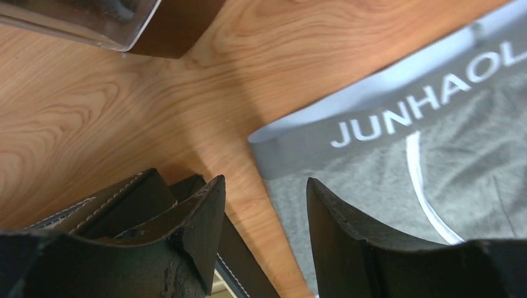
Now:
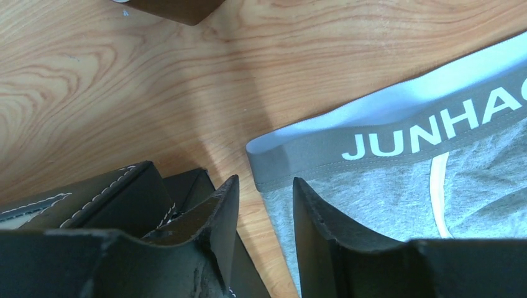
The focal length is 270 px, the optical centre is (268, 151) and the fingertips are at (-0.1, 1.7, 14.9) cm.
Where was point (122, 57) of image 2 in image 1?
[124, 90]
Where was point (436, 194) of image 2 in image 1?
[413, 169]
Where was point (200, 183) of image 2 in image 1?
[197, 185]
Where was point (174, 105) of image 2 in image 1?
[169, 124]
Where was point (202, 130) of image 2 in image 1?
[194, 142]
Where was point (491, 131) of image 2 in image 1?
[450, 110]
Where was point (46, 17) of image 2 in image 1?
[63, 66]
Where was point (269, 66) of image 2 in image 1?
[242, 82]
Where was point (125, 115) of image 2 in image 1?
[130, 137]
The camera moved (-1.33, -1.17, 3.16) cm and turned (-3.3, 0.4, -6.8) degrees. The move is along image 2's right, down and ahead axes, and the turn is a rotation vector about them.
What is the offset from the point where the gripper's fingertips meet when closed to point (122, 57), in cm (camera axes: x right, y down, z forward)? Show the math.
In image 1: (124, 90)
Lens distortion: small
With the camera's turn undone = (124, 90) rotated by (3.3, -0.4, 6.8) degrees = (128, 56)
Disparity in x = 128 - 122 = 6 px, too small to triangulate
Estimated depth ≈ 14.5 cm
Right of the camera = (x - centre x) * depth / focal length = (122 - 268) * 14.5 / 270 = -7.8 cm
Down from the camera = (y - centre y) * depth / focal length = (57 - 151) * 14.5 / 270 = -5.0 cm
Offset = (right, down, depth) - fingertips = (-7.8, -5.0, 14.5) - (-0.1, 1.7, 14.9) = (-7.7, -6.7, -0.4) cm
If I closed now, would that point be between the fingertips? no
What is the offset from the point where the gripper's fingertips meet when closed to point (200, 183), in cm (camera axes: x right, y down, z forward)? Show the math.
In image 1: (197, 185)
Lens distortion: small
With the camera's turn undone = (197, 185) rotated by (3.3, -0.4, 6.8) degrees = (193, 161)
Disparity in y = 161 - 183 = -22 px
Pixels from centre = 161 - 151 = 10 px
Depth = (focal length * move down - pixels from centre * move ahead) / disparity = (270 * (-1.17) - 10 * 3.16) / (-22) = (-315.9 - 31.6) / (-22) = -347.5 / (-22) = 15.8 cm
Right of the camera = (x - centre x) * depth / focal length = (200 - 268) * 15.8 / 270 = -4.0 cm
Down from the camera = (y - centre y) * depth / focal length = (183 - 151) * 15.8 / 270 = 1.9 cm
Offset = (right, down, depth) - fingertips = (-4.0, 1.9, 15.8) - (-0.1, 1.7, 14.9) = (-3.9, 0.2, 0.9) cm
If I closed now, would that point be between the fingertips? maybe
